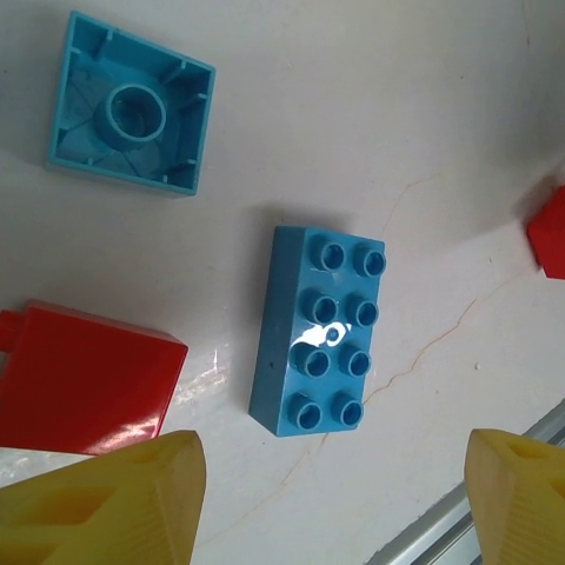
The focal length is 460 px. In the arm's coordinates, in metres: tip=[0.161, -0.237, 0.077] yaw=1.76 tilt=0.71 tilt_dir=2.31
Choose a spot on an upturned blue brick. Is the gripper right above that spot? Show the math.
Upturned blue brick: pixel (132, 106)
Going straight down, the gripper lands at: (215, 379)
Offset right in the image ~ -0.025 m
Offset up in the image ~ 0.075 m
Image right, in the arm's axes = (cos(yaw), sin(yaw)) = (cos(1.76), sin(1.76)) = (-0.188, 0.982)
Image up, in the arm's axes = (-sin(yaw), cos(yaw)) = (-0.982, -0.188)
Move = offset right * image right + offset up * image up = -0.025 * (-0.188, 0.982) + 0.075 * (-0.982, -0.188) = (-0.069, -0.039) m
Goal = tip + move = (0.161, -0.237) + (-0.069, -0.039) = (0.092, -0.276) m
Distance to move = sqrt((-0.069)**2 + (-0.039)**2) = 0.079 m
Lined up (within 0.02 m)? 0.079 >= 0.02, so no
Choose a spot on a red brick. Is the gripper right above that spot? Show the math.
Red brick: pixel (73, 379)
Going straight down, the gripper lands at: (215, 379)
Offset right in the image ~ -0.041 m
Offset up in the image ~ 0.011 m
Image right, in the arm's axes = (cos(yaw), sin(yaw)) = (cos(1.76), sin(1.76)) = (-0.188, 0.982)
Image up, in the arm's axes = (-sin(yaw), cos(yaw)) = (-0.982, -0.188)
Move = offset right * image right + offset up * image up = -0.041 * (-0.188, 0.982) + 0.011 * (-0.982, -0.188) = (-0.003, -0.042) m
Goal = tip + move = (0.161, -0.237) + (-0.003, -0.042) = (0.158, -0.279) m
Distance to move = sqrt((-0.003)**2 + (-0.042)**2) = 0.042 m
Lined up (within 0.02 m)? 0.042 >= 0.02, so no
